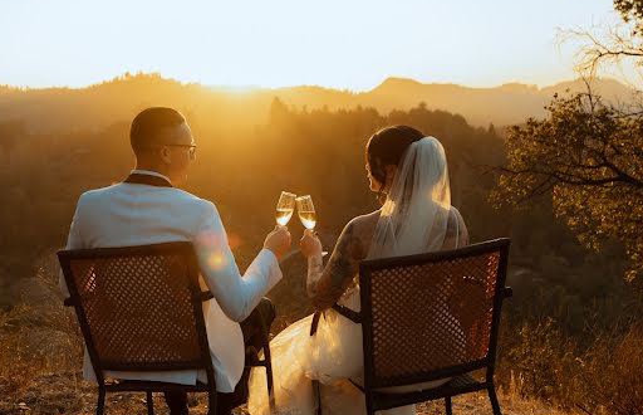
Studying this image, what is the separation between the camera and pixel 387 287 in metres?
3.07

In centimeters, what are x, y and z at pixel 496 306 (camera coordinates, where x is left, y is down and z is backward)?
(-81, 46, -330)

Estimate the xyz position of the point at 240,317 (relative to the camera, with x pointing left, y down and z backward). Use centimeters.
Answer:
(37, 50, -314)

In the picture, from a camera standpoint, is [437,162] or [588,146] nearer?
[437,162]

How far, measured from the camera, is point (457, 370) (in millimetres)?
3338

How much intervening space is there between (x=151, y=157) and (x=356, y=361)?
1440 mm

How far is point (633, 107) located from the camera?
12.2 metres

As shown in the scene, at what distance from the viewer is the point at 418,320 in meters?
3.20

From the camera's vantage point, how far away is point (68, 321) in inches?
375

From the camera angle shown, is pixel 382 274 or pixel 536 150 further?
pixel 536 150

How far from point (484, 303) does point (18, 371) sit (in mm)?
4180

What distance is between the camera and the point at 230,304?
311cm

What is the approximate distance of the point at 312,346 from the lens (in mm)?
3752

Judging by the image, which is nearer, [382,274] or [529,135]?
[382,274]

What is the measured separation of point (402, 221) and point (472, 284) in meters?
0.45

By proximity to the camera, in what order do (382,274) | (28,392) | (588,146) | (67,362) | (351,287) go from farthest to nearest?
(588,146)
(67,362)
(28,392)
(351,287)
(382,274)

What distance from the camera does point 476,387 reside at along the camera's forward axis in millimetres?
3445

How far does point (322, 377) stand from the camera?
141 inches

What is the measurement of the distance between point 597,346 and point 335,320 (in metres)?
4.11

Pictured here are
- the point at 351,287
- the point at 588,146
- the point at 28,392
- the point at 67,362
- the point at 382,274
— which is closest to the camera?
the point at 382,274

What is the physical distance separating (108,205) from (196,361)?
33.4 inches

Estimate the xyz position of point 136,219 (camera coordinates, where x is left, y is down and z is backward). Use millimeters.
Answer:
(876, 57, -3225)

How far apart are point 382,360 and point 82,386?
3200 millimetres
